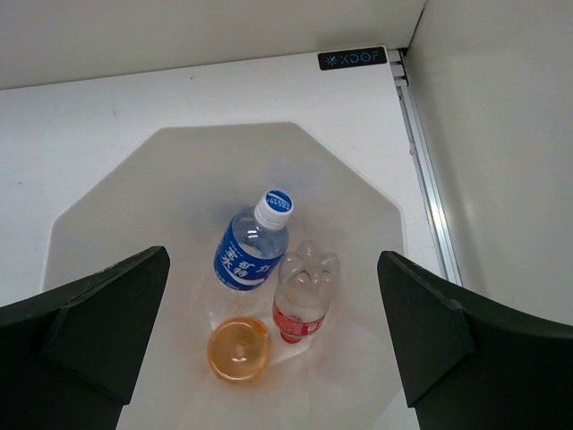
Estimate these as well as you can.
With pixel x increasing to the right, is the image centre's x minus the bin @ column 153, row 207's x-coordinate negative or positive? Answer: positive
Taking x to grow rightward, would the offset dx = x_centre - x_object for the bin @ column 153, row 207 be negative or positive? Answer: positive
